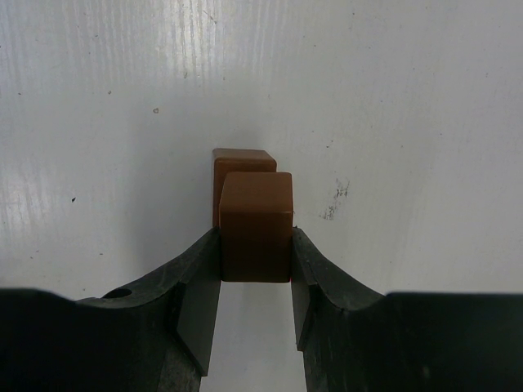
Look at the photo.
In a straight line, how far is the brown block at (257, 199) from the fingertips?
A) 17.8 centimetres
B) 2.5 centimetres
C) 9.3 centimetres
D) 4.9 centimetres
B

